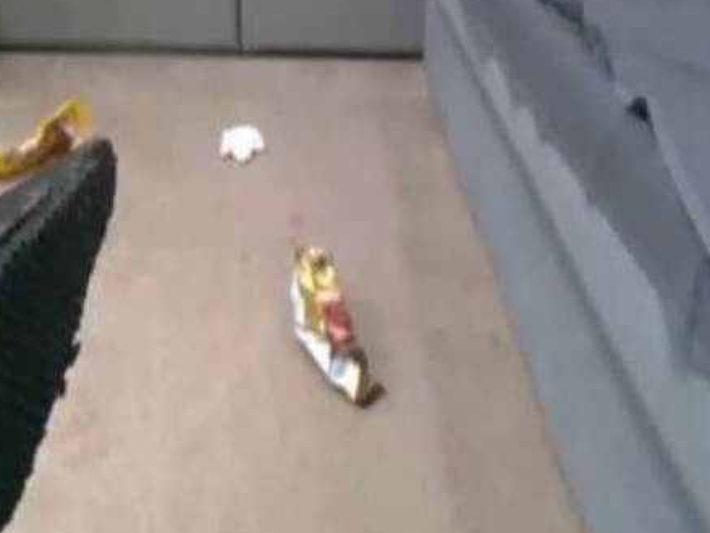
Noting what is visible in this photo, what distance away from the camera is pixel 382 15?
1.705 metres

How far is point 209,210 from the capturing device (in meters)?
1.125

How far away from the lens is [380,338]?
0.901 meters

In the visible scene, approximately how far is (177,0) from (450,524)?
1.246m

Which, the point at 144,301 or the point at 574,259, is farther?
the point at 144,301

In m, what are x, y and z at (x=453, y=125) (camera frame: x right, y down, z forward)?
(0.160, -0.173, 1.266)

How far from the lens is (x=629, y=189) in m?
0.563

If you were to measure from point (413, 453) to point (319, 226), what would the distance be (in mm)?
392

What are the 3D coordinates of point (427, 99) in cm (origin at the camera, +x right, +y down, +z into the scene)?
(14.1, -24.5, 151.6)

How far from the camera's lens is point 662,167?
517 millimetres

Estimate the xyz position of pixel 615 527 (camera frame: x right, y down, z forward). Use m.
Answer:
(0.199, 0.148, 0.612)

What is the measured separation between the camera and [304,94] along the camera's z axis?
150.7cm

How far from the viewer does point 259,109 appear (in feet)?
4.742

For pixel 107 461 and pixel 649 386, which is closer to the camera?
pixel 649 386

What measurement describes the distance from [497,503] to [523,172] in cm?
28.3

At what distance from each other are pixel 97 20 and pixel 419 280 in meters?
1.031

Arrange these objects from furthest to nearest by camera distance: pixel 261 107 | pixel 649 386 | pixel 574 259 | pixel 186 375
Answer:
pixel 261 107, pixel 186 375, pixel 574 259, pixel 649 386

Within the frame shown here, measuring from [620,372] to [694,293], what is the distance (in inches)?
5.12

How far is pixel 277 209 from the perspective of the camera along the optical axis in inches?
44.94

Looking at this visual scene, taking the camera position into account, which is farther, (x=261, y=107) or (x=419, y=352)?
(x=261, y=107)

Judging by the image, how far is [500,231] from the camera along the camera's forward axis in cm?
97.1

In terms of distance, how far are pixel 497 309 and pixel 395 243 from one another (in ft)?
0.591

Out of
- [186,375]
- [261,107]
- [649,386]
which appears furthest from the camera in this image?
[261,107]
